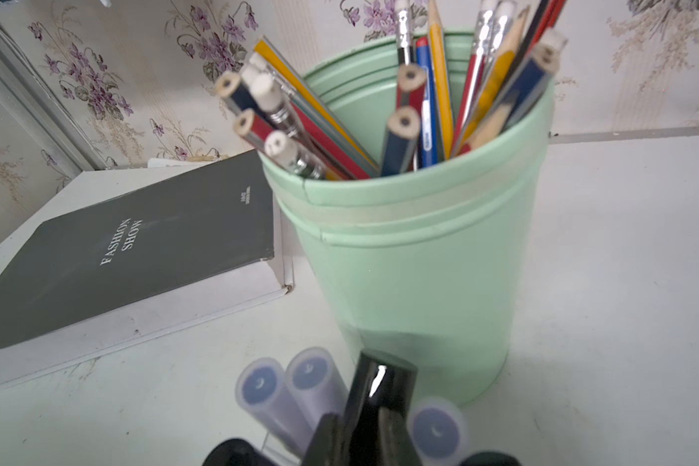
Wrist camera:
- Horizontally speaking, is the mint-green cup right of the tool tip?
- yes
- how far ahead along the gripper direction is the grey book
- 6.8 inches
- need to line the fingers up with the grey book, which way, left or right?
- left
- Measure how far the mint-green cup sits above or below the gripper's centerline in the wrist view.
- up by 1.8 inches
